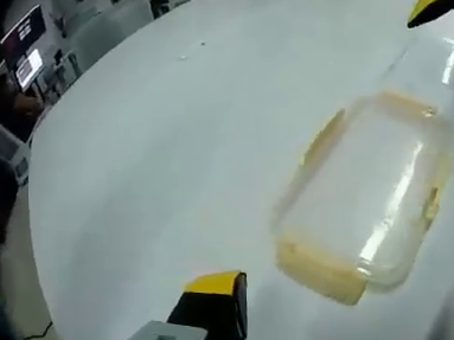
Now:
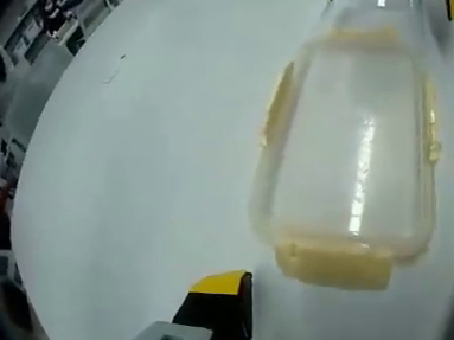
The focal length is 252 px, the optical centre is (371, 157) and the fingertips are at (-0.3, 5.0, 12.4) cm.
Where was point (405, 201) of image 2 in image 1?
[395, 241]
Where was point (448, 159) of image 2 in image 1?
[442, 221]
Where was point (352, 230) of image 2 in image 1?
[344, 249]
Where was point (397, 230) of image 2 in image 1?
[379, 260]
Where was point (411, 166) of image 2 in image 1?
[410, 217]
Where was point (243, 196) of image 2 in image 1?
[270, 195]
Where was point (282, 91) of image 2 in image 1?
[331, 127]
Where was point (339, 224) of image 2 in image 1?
[337, 242]
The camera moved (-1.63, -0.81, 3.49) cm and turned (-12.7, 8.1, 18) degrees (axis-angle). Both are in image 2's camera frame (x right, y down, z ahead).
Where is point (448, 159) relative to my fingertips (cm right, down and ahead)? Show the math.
In image 1: (442, 221)
Lens distortion: too large to triangulate
Depth ≈ 16.2 cm
Right of the camera ≈ 5.1 cm
Down from the camera ≈ 0.1 cm
From the fingertips = (right, down, depth) − fingertips = (5.1, 0.1, 16.2) − (-0.3, 5.0, 12.4) = (5.4, -4.9, 3.8) cm
Between the fingers? no
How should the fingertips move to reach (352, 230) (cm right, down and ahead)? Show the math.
In image 1: (344, 249)
Lens distortion: too large to triangulate
Depth ≈ 14.0 cm
Right of the camera ≈ -1.1 cm
Down from the camera ≈ 4.2 cm
From the fingertips = (right, down, depth) − fingertips = (-1.1, 4.2, 14.0) − (-0.3, 5.0, 12.4) = (-0.8, -0.8, 1.6) cm
Between the fingers? no
